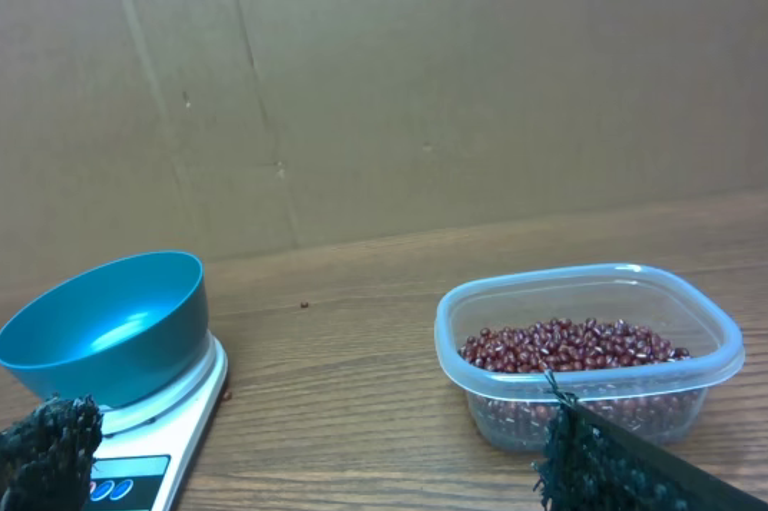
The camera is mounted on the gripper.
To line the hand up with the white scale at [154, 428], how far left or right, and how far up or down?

In the wrist camera view, aligning the jaws with the white scale takes a move of 5.2 in left and 7.6 in down.

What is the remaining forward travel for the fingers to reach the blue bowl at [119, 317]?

Along the gripper's pointing direction, the blue bowl lies ahead of the fingertips by 12.4 in.

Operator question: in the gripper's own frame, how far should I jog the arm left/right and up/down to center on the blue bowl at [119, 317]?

Aligning the claw with the blue bowl at [119, 317] in the gripper frame takes 8.1 in left and 6.8 in down.

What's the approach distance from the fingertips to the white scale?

Only counting the approach direction, the white scale is forward of the fingertip plane by 7.5 in.

